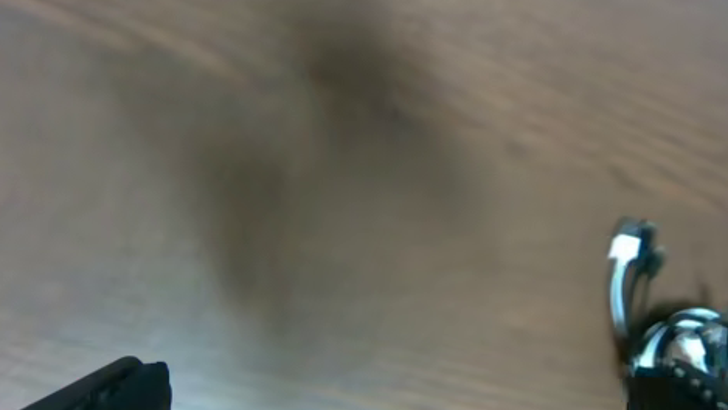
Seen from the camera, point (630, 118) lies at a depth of 35.1 cm.
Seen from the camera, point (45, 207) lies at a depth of 26.4 cm.
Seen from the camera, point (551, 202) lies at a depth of 32.3 cm.
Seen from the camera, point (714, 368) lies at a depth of 31.8 cm.
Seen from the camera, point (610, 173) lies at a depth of 33.8 cm.
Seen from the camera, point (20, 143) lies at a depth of 26.7 cm.
